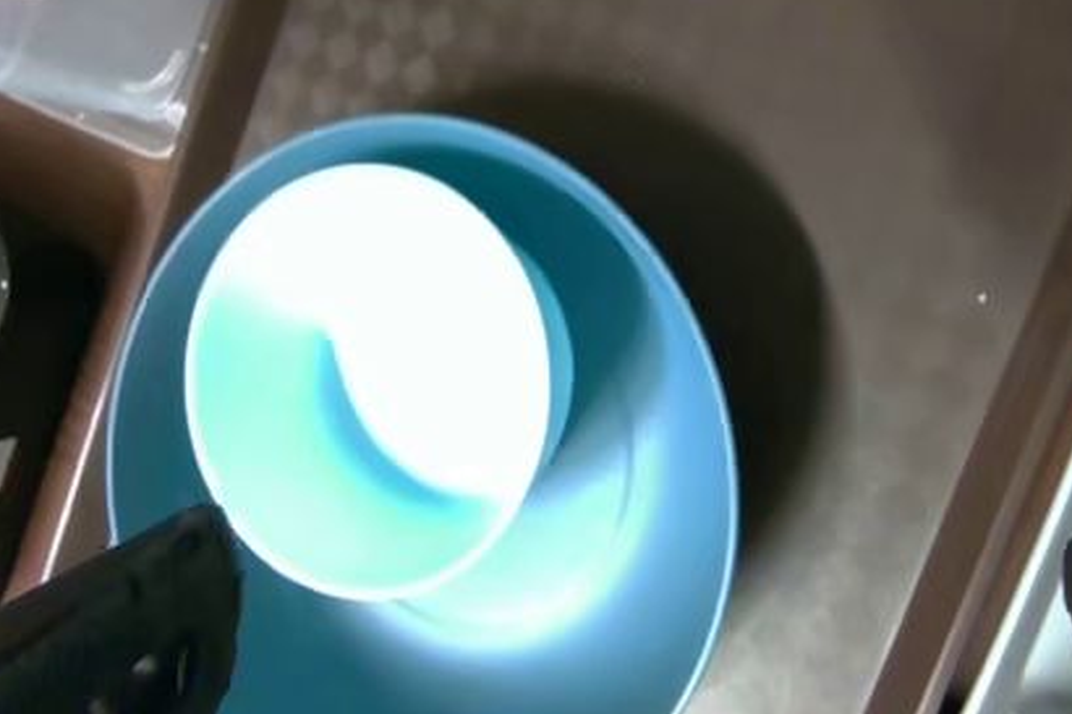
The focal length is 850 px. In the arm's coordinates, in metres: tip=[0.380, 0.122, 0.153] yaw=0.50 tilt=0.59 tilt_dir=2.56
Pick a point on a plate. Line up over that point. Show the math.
Plate: pixel (626, 558)
Spot straight below the gripper: (807, 431)
Error right in the image ≈ -0.055 m
Error up in the image ≈ -0.040 m
Image right, in the arm's axes = (cos(yaw), sin(yaw)) = (cos(0.50), sin(0.50)) = (0.878, 0.479)
Image up, in the arm's axes = (-sin(yaw), cos(yaw)) = (-0.479, 0.878)
Move = error right × image right + error up × image up = -0.055 × (0.878, 0.479) + (-0.040) × (-0.479, 0.878) = (-0.029, -0.061) m
Target = tip + move = (0.380, 0.122) + (-0.029, -0.061) = (0.351, 0.061) m
Length of the move = √((-0.029)² + (-0.061)²) = 0.068 m
Lined up already (within 0.02 m)? 0.068 ≥ 0.02, so no
